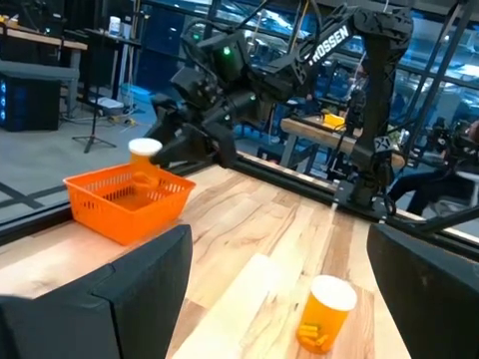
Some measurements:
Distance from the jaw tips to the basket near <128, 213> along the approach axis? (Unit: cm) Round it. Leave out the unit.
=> 24
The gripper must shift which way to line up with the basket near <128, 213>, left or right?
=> left
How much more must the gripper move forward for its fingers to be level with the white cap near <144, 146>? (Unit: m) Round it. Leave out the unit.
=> 0.35
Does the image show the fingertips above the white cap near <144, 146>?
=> no
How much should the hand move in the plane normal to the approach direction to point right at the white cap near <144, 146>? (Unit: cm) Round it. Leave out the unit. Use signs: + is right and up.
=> (-17, -5)
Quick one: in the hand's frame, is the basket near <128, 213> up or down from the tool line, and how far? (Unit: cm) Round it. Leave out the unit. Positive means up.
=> -11
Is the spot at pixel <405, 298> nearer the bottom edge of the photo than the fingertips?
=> yes
